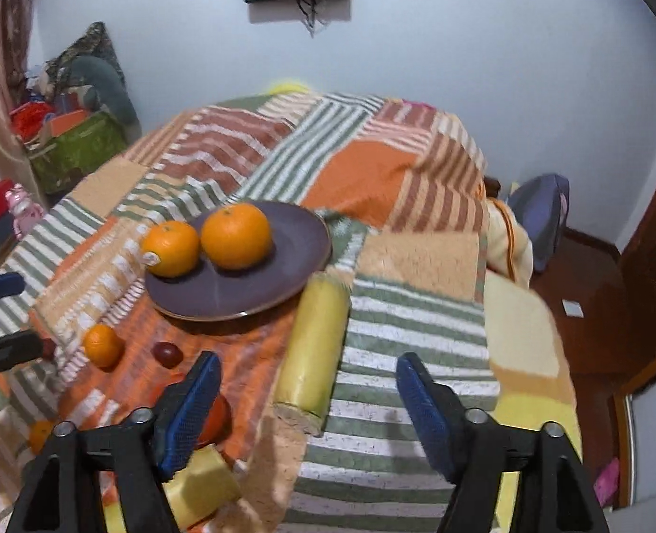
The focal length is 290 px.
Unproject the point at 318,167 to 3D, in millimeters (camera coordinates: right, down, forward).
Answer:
(-11, -135, 383)

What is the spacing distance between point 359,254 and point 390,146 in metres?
0.238

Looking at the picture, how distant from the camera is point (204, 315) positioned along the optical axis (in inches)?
8.34

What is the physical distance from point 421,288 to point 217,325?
17.6cm

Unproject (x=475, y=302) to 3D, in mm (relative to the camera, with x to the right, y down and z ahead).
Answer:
(137, 31, 245)

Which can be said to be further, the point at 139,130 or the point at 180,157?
the point at 139,130

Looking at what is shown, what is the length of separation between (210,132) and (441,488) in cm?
52.2

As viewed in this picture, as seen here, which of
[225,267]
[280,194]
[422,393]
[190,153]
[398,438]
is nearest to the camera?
[422,393]

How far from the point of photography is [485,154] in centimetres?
112.4

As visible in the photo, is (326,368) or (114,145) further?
(114,145)

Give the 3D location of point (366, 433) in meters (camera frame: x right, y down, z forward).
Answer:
(0.026, 0.107, 0.166)

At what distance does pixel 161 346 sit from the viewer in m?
0.197

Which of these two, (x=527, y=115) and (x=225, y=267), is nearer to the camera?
(x=225, y=267)

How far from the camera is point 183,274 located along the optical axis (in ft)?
0.866

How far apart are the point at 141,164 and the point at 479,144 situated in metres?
1.265

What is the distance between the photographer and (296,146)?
1.386 ft

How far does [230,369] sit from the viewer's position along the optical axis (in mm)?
192

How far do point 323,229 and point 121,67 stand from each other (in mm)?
1578

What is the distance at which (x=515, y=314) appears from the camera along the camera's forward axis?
24.8 cm

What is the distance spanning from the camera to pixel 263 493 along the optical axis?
0.132m

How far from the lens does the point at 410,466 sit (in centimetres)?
14.9

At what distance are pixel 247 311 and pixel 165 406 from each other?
0.463 feet

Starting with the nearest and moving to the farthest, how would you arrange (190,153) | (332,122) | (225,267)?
1. (225,267)
2. (190,153)
3. (332,122)
